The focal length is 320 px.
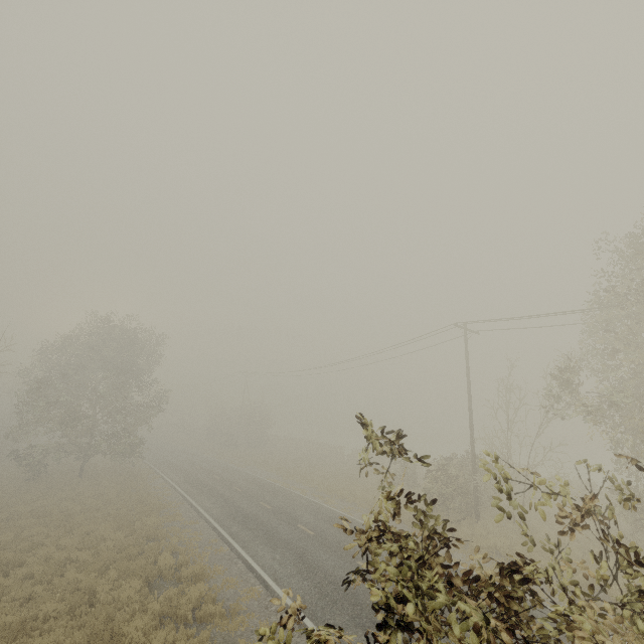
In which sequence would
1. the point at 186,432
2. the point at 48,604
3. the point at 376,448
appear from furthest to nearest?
the point at 186,432, the point at 48,604, the point at 376,448

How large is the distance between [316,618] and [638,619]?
9843 millimetres

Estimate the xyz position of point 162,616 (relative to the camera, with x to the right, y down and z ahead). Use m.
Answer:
(-5.07, 9.35, 10.23)

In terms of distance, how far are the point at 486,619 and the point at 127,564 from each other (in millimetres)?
15173

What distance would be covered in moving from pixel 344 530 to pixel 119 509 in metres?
23.7

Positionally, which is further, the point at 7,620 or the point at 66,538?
the point at 66,538

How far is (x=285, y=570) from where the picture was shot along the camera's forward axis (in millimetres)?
12711

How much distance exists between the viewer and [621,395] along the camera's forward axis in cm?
1242

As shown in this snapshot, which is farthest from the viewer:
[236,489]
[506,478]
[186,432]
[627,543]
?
[186,432]

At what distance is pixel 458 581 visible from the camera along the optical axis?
3111 millimetres

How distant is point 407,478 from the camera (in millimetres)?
26766

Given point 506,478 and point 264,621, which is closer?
point 506,478

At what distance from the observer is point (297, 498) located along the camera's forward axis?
894 inches

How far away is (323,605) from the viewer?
10492 mm

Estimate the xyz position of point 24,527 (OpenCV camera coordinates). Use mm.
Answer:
(-15439, 10684, 16719)

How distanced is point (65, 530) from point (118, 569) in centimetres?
555

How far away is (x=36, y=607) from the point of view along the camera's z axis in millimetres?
10391

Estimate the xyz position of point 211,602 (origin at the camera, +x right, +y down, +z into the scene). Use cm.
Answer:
(-364, 927, 1065)

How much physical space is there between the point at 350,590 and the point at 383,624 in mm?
10908

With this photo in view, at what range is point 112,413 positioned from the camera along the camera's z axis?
3112cm

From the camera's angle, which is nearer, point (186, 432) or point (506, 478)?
point (506, 478)

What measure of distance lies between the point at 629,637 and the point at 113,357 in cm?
3244

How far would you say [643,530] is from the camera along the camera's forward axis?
55.6 ft
